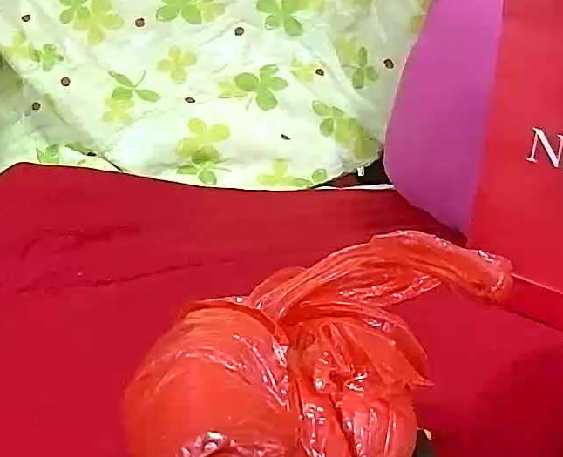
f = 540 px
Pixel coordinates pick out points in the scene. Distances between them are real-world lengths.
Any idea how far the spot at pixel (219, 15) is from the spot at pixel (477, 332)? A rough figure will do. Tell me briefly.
I'd say 32 inches.
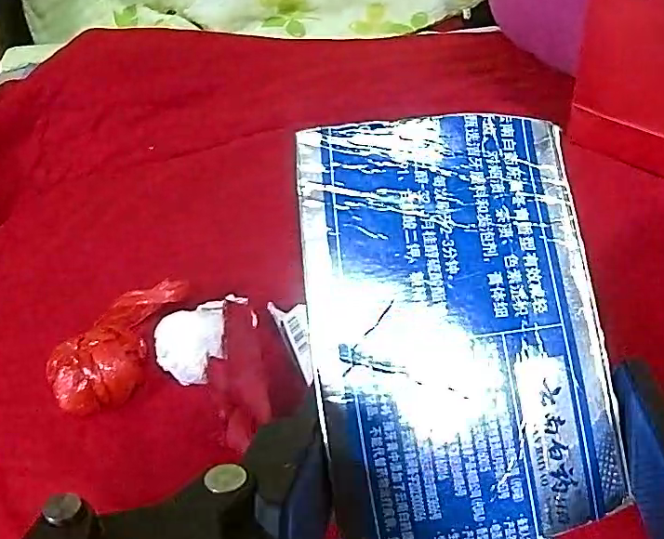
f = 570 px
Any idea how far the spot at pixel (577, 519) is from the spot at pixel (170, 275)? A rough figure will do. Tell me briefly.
I'd say 17 inches.
